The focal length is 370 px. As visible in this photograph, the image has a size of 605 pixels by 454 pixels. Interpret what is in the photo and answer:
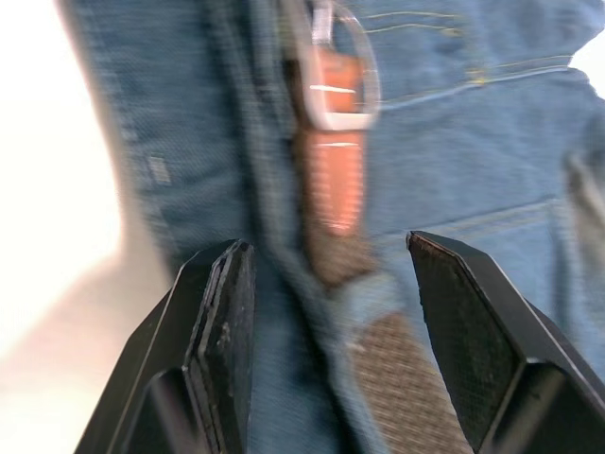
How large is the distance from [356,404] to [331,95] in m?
0.092

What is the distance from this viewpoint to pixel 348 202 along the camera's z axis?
0.393 feet

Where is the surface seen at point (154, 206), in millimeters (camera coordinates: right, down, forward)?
(-43, -5, 108)

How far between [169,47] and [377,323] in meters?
0.103

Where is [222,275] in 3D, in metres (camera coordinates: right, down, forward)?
(-0.016, 0.011, 0.075)

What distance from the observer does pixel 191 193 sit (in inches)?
4.37

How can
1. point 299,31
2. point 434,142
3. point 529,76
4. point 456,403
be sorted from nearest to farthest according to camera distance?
point 456,403
point 299,31
point 434,142
point 529,76

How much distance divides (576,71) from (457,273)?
0.316 metres

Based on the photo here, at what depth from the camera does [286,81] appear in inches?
4.50

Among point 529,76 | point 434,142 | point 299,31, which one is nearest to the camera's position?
point 299,31

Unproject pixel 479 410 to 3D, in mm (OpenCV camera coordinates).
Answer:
(32, 34, 67)

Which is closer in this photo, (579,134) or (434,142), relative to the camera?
(434,142)

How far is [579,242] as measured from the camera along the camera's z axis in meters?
0.288

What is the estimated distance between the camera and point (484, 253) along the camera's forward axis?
0.257 ft

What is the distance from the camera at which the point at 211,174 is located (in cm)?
11.3

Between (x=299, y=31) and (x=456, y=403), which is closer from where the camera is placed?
(x=456, y=403)

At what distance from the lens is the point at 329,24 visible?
0.387ft

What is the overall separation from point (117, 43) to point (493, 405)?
0.125 metres

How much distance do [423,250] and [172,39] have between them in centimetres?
9.4

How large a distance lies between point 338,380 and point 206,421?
0.186 ft

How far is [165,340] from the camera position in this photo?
2.43 inches

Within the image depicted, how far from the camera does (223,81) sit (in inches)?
4.48

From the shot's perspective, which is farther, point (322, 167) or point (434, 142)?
point (434, 142)
